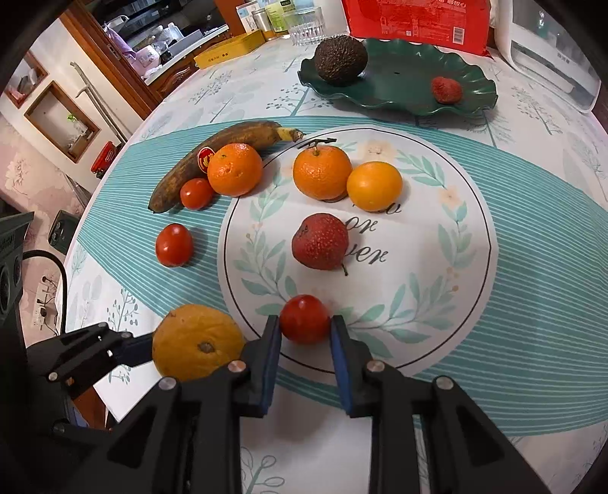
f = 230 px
Can you measure the small tomato at (305, 319) to the green plate at (403, 87)? [inches] Just the number. -> 10.1
How wide should I open the fingers to get around the small tomato? [inches] Just the number. -> 1.0
i need the depth for the green plate
[inches] Just the number. -> 7.3
Estimate the distance from the camera to the small tomato. [inches] Just the number. -> 4.4
